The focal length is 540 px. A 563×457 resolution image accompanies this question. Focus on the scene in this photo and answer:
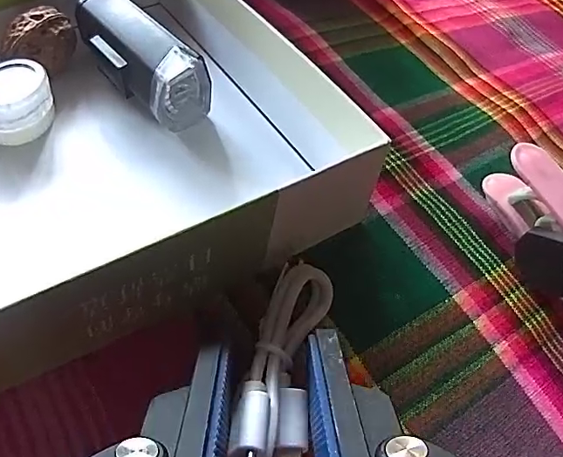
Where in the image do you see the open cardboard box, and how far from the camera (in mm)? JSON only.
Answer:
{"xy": [180, 247], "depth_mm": 115}

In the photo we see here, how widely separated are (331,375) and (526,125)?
0.16 metres

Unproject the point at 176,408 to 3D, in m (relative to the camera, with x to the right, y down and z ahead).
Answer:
(-0.019, 0.033, 0.093)

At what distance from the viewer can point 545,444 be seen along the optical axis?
12.5 centimetres

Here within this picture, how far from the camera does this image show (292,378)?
0.12 meters

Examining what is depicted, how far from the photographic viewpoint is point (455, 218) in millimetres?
171

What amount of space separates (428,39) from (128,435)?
0.21 meters

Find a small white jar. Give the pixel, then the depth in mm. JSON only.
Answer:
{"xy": [12, 97], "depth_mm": 156}

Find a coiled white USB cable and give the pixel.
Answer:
(275,386)

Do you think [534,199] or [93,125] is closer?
[534,199]

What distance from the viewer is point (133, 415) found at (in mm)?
120

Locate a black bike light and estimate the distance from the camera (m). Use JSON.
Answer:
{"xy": [138, 55], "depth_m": 0.164}

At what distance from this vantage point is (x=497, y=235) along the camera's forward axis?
168 millimetres

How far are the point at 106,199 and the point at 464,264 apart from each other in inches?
4.39

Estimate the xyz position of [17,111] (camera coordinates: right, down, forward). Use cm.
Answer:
(-8.6, -3.8, 15.7)

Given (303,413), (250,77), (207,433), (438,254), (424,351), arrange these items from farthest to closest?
(250,77) > (438,254) > (424,351) > (303,413) > (207,433)

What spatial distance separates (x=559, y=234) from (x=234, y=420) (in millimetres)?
102

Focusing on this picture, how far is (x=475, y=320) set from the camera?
148 mm

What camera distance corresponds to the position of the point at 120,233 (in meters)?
0.15

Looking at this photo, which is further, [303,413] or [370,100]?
[370,100]

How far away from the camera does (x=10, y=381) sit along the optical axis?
11.3cm
